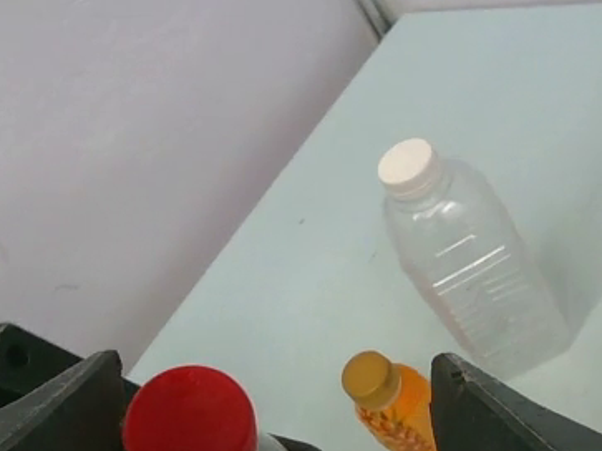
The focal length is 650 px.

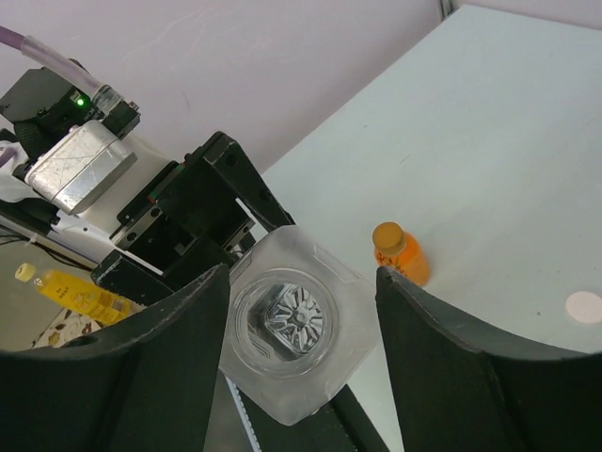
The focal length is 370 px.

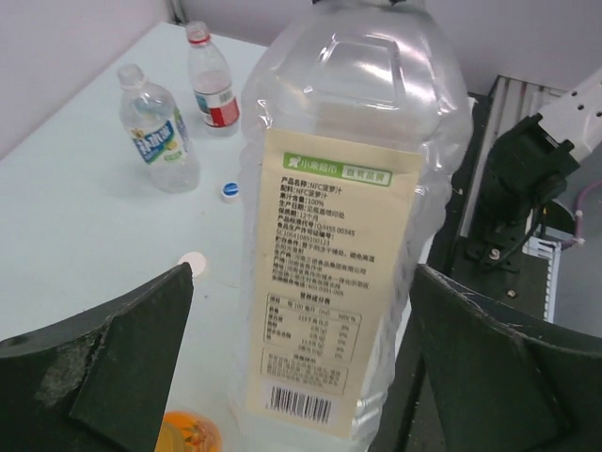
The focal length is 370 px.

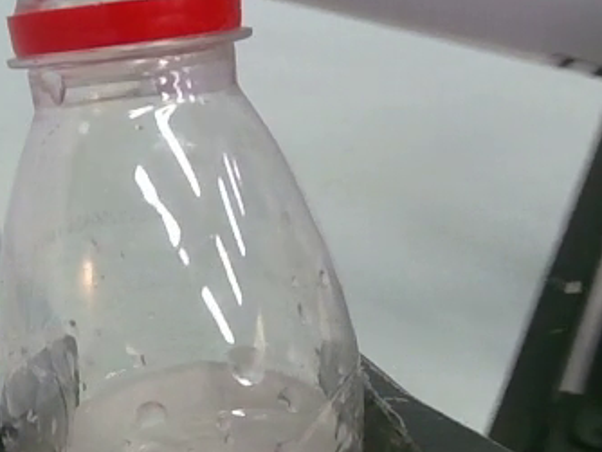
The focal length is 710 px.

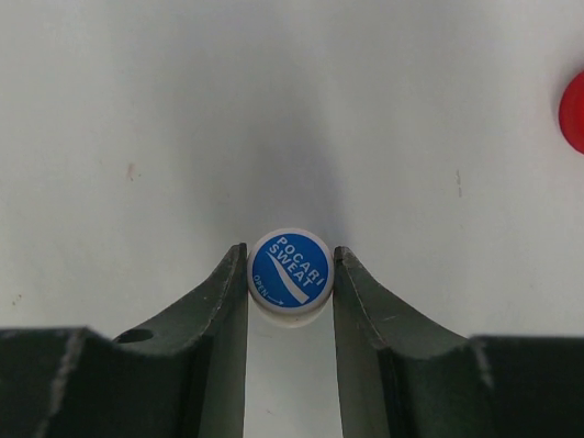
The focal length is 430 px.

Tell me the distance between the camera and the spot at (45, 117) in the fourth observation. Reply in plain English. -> Approximately 9 cm.
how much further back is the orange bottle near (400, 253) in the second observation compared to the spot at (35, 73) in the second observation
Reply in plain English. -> Looks like 22 cm.
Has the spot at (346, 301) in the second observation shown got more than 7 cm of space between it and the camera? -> yes
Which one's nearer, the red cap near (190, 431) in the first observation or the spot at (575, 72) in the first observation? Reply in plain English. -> Going with the red cap near (190, 431) in the first observation.
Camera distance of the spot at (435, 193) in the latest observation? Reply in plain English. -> It's roughly 15 cm from the lens.
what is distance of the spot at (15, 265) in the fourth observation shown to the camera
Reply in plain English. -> Roughly 9 cm from the viewpoint.
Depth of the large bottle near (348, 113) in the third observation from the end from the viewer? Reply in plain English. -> That's 12 cm.
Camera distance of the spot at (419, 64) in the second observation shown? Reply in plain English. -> The spot at (419, 64) in the second observation shown sits about 80 cm away.
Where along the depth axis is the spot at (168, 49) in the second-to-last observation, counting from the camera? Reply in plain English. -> The depth is 9 cm.
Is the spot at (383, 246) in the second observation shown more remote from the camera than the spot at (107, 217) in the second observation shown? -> yes
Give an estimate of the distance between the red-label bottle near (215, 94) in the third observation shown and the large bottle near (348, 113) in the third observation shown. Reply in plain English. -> ~50 cm
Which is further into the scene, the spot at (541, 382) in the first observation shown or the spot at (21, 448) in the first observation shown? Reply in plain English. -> The spot at (541, 382) in the first observation shown is further.
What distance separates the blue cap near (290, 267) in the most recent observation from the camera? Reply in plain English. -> Estimated at 13 cm.
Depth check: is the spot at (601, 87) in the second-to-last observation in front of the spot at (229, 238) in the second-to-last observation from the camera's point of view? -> no
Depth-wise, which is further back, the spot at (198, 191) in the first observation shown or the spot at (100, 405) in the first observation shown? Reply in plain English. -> The spot at (198, 191) in the first observation shown, by depth.
